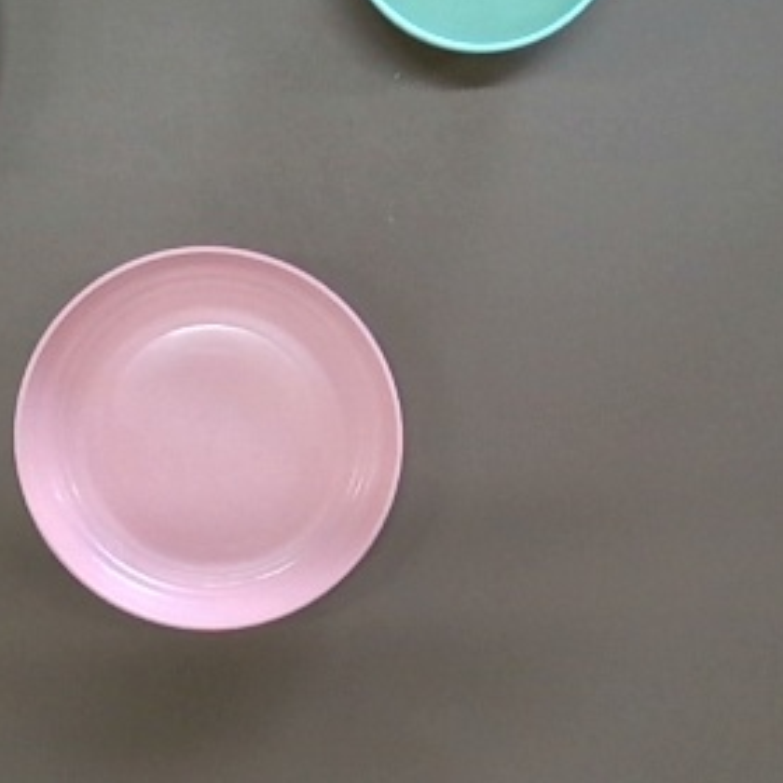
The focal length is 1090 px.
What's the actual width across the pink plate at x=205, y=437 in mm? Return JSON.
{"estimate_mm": 198}
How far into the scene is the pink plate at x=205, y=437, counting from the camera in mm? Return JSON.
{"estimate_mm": 573}
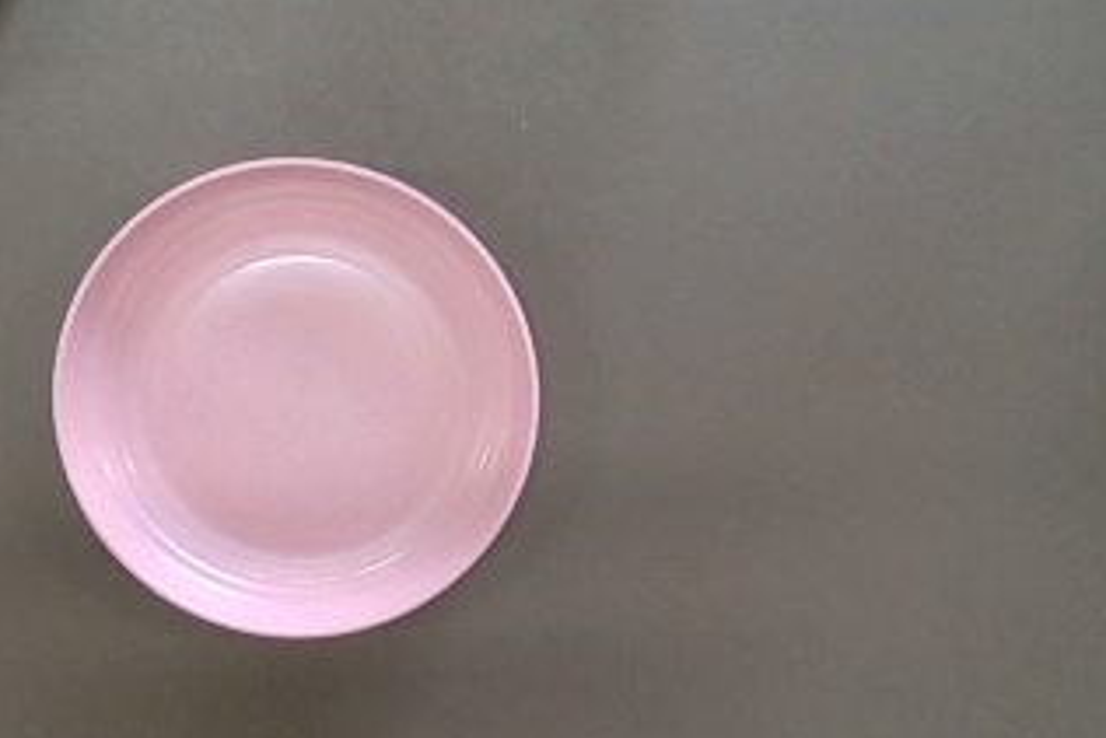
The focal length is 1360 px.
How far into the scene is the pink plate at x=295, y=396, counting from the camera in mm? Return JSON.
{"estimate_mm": 573}
